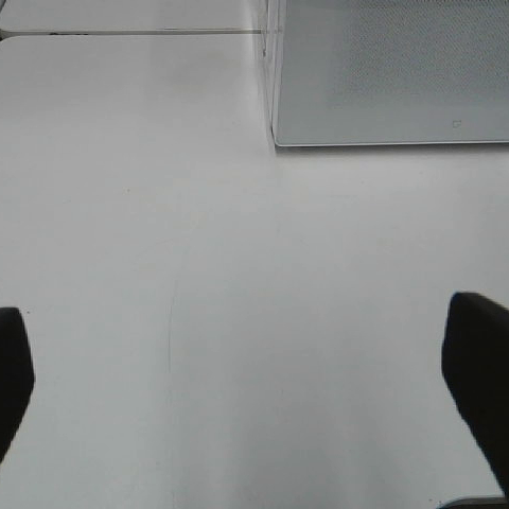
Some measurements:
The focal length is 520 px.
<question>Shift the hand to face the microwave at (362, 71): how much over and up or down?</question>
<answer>right by 11.5 centimetres, up by 3.9 centimetres</answer>
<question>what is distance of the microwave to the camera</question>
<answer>46.7 centimetres</answer>
